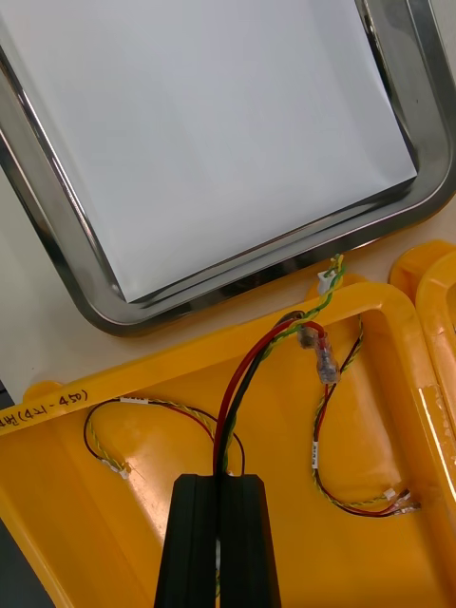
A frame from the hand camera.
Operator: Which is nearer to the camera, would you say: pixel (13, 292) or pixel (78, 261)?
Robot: pixel (78, 261)
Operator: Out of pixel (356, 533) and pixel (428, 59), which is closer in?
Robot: Pixel (428, 59).
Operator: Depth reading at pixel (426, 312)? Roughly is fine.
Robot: I'd estimate 19 cm.
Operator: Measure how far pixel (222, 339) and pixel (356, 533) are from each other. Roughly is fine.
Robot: I'd say 23 cm.
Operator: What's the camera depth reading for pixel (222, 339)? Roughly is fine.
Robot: About 21 cm.
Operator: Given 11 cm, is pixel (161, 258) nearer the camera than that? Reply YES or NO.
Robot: NO
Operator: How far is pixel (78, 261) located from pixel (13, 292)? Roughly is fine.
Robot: Around 9 cm, point to point.
